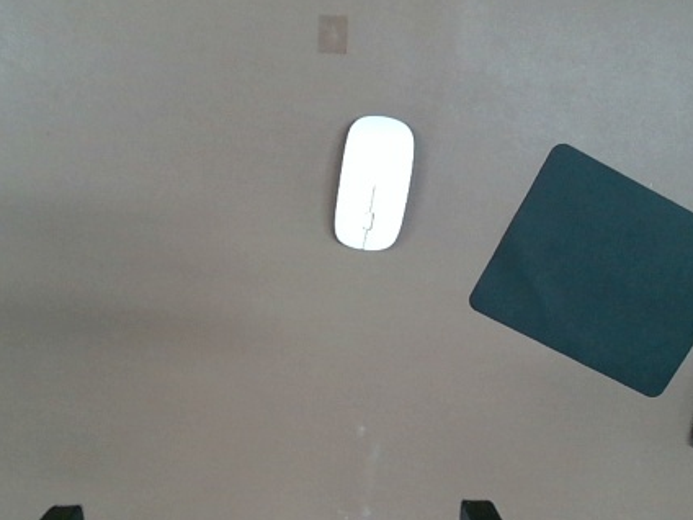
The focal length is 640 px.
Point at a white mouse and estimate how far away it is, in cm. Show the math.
Pixel: (378, 152)
Opposite edges: (365, 248), (384, 117)
Span in the image = √((384 − 365)² + (248 − 117)²) = 132 px
True span ≈ 11.1 cm
Distance from the camera = focal length × true span / span in the image = 640 × 11.1 / 132 = 53.8 cm
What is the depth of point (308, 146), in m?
0.54
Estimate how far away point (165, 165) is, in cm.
54.1
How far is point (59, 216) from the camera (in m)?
0.55
